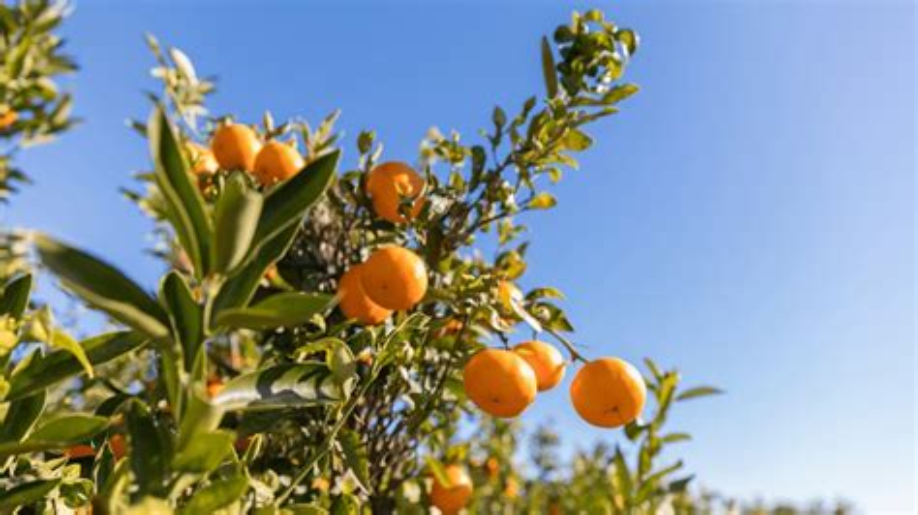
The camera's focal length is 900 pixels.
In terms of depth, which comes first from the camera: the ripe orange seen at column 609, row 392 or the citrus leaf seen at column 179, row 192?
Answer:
The citrus leaf is the nearer one.
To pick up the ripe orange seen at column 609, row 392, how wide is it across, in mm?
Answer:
About 63 mm, judging by the image.
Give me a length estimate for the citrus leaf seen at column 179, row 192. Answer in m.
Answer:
Somewhere around 0.090 m.
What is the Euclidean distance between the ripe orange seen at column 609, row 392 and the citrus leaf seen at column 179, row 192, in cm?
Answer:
~42.8 cm
